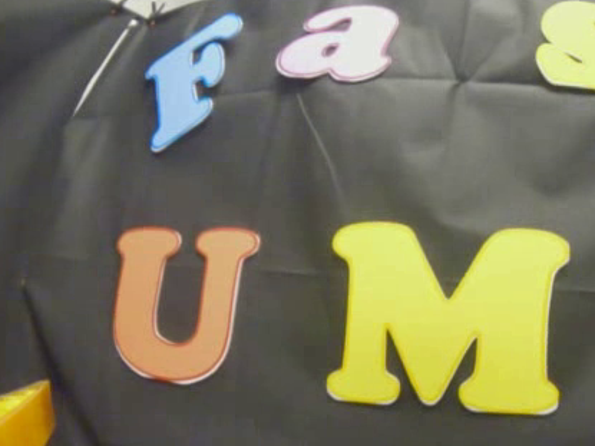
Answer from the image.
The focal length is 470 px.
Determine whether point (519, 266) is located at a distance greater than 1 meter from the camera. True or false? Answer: False.
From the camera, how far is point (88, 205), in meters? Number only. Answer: 0.91
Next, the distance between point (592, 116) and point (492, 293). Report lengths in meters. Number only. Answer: 0.37
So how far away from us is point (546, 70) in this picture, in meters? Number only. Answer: 0.69
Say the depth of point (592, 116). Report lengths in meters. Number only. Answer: 0.64
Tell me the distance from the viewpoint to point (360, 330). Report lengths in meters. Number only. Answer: 0.68
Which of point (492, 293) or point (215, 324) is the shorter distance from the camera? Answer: point (492, 293)
